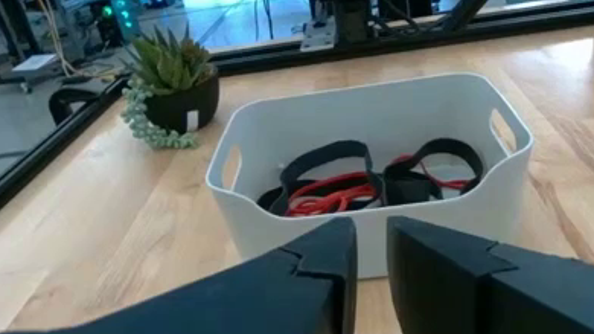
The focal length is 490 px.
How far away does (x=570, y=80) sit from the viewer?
0.515m

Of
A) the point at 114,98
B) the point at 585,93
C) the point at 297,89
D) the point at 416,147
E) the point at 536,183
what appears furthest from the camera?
the point at 114,98

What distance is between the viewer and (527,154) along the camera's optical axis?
274 millimetres

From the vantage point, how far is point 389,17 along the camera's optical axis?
0.784 m

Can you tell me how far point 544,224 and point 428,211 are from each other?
10.7 centimetres

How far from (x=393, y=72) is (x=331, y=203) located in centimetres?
32.4

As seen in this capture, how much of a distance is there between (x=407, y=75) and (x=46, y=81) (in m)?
3.948

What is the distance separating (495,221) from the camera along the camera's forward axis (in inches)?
11.33

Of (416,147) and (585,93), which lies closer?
(416,147)

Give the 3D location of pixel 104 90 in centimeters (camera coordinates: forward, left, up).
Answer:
(71.5, 27.5, 11.0)

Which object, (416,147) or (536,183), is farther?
(416,147)

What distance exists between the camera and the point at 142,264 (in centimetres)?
38.1

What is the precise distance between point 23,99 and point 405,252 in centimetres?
426.1

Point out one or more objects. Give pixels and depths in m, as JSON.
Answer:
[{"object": "small pale grey rectangular bin", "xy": [509, 180], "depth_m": 0.276}]

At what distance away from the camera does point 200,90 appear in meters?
0.551

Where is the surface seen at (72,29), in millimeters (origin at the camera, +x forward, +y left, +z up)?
(3948, 1780, 1091)

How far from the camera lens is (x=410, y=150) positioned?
406 millimetres

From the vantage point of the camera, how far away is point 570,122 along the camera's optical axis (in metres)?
0.438
